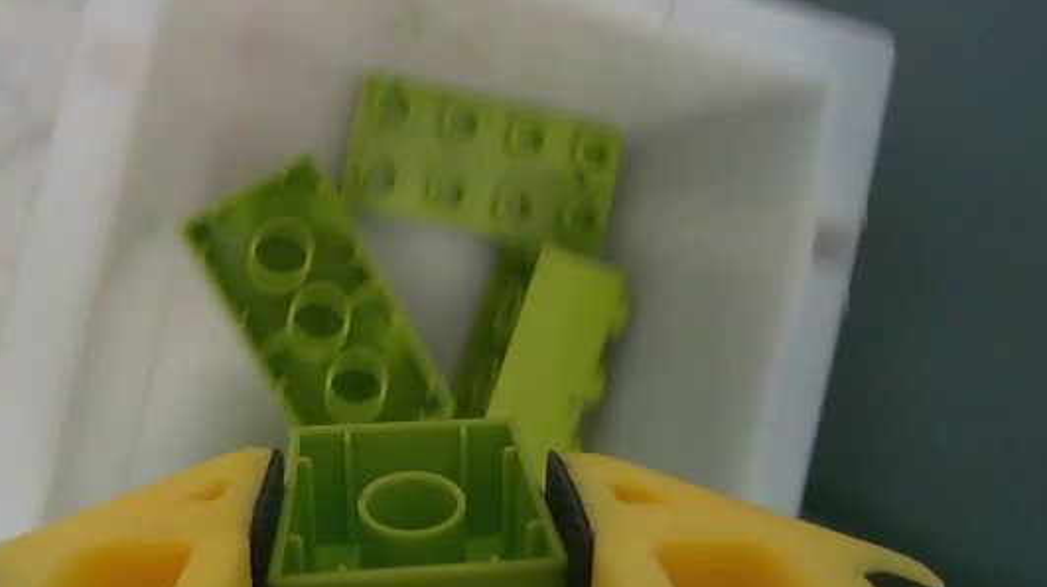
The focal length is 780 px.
Trimming the picture strip by strip from its bottom, does the lime green lego at 418,556 survive longer than the studded plastic brick at 525,176?
a) yes
b) no
b) no
Zoomed in at the top of this image and scrolling down, which of the lime green lego at 418,556 or the studded plastic brick at 525,176 comes into view first?
a) the lime green lego
b) the studded plastic brick
b) the studded plastic brick
Would a student be correct in claiming the camera is closer to the lime green lego at 418,556 than to the studded plastic brick at 525,176?
a) no
b) yes
b) yes
